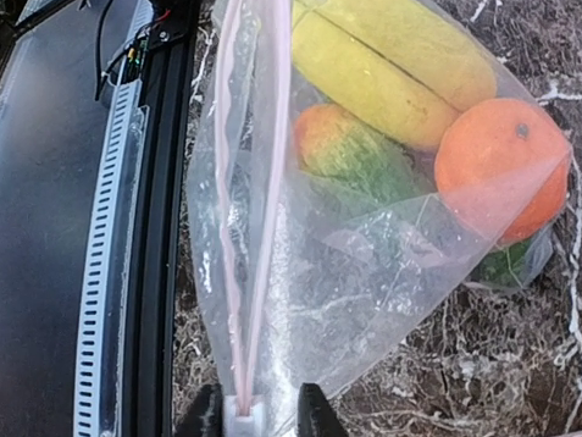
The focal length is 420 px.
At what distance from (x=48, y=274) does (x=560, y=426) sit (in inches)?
20.98

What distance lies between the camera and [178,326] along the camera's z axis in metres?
0.360

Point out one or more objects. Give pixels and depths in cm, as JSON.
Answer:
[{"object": "white slider", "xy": [243, 429], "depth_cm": 8.2}]

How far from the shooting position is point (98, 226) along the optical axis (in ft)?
1.439

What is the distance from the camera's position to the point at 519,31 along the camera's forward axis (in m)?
0.335

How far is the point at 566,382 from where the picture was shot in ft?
0.773

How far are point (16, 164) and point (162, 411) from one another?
18.51 inches

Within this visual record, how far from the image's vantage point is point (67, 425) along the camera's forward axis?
0.362 meters

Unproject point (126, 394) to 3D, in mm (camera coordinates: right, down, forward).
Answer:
(-153, 171, 354)

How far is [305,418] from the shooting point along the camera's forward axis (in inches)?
3.14

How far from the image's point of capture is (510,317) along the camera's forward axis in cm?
26.7

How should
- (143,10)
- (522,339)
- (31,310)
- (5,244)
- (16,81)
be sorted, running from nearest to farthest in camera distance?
(522,339) < (31,310) < (5,244) < (143,10) < (16,81)

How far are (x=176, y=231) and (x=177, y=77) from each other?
204 mm

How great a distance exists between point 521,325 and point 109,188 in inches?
17.09

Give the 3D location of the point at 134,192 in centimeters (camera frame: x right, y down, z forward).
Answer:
(-17.0, -2.7, 43.3)

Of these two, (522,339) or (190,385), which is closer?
(522,339)

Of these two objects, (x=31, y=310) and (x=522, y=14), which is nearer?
(x=522, y=14)

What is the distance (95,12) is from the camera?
2.103 ft
